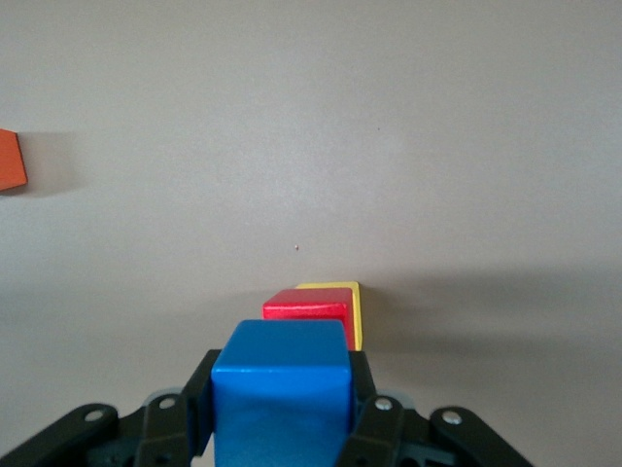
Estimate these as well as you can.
<question>I'd like to know which is nearer the camera: the blue block or the point at (147, 228).</question>
<answer>The blue block.</answer>
<question>Check whether the distance from the camera to the point at (343, 120) is below 50 cm. True or false?</question>
<answer>True.</answer>
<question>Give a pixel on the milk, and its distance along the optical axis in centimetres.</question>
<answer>No milk in this image.</answer>
<question>Locate a red block with one point.</question>
<answer>(308, 303)</answer>
<question>Can you tell how far the point at (538, 302) is from the camera?</question>
<answer>28.3 cm.</answer>
